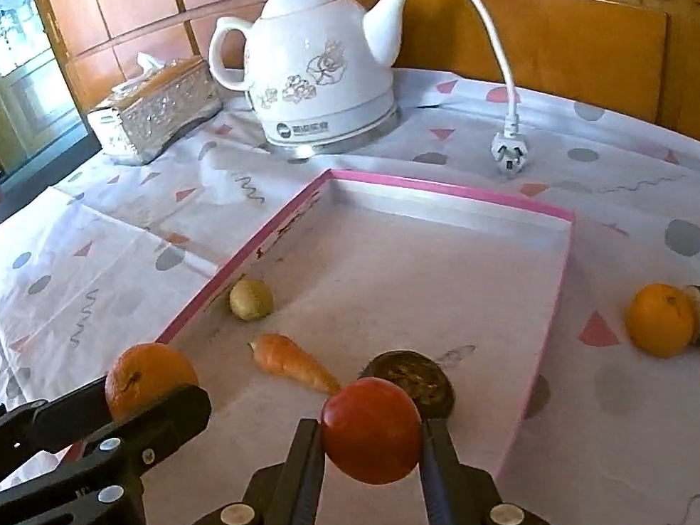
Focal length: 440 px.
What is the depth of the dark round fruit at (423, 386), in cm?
20.1
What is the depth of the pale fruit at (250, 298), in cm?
26.6
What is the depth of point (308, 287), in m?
0.278
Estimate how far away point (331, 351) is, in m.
0.240
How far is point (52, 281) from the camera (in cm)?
36.3
